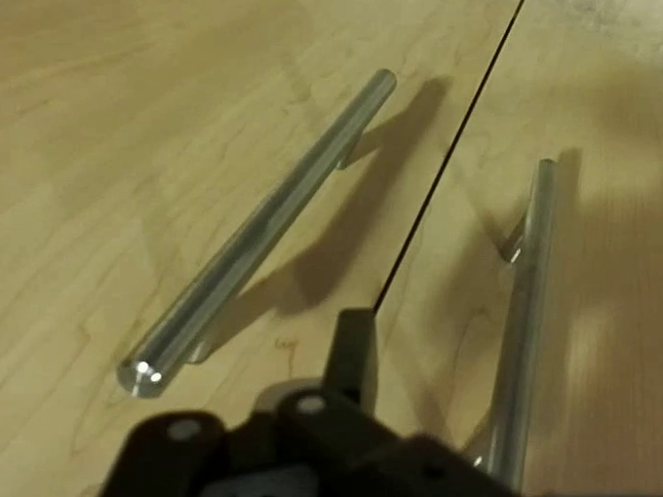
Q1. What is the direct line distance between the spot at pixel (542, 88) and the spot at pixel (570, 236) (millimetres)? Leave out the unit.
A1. 175

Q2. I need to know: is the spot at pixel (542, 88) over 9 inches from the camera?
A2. Yes

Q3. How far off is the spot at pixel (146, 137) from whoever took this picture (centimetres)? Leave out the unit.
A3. 28.2

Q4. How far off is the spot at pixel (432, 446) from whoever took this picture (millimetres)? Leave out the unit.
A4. 96

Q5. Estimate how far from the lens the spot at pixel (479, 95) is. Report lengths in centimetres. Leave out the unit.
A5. 43.2

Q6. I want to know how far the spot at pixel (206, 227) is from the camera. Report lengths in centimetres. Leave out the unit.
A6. 25.7

